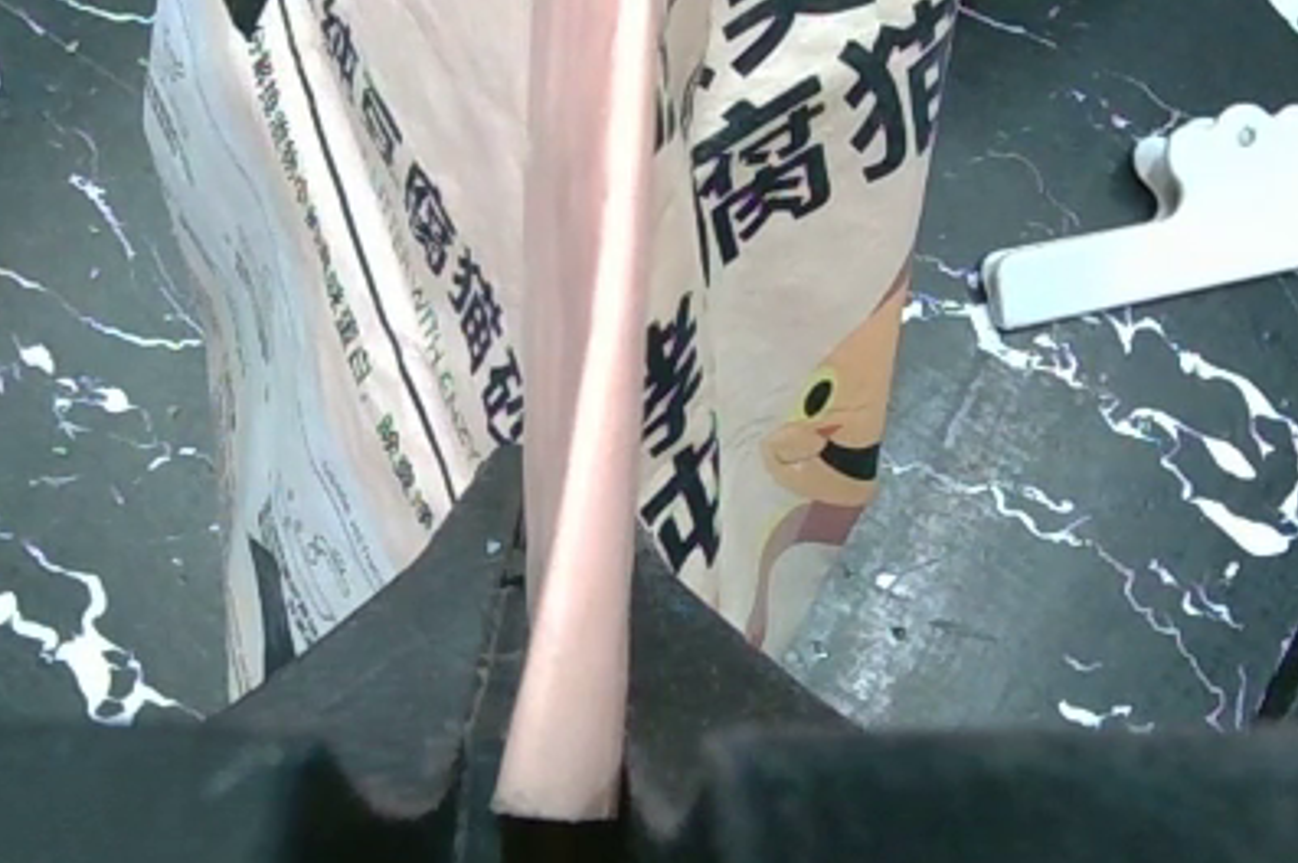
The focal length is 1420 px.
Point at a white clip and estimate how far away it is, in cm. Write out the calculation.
Location: (1247, 223)
Opposite edges: (1217, 120), (1250, 280)
Apparent size = sqrt((1250 - 1217)^2 + (280 - 120)^2) = 163 px
Physical size ≈ 4.4 cm
Distance = focal length * physical size / apparent size = 1420 * 4.4 / 163 = 38.3 cm
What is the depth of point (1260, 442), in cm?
37.3
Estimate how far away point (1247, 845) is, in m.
0.03
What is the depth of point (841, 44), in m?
0.20
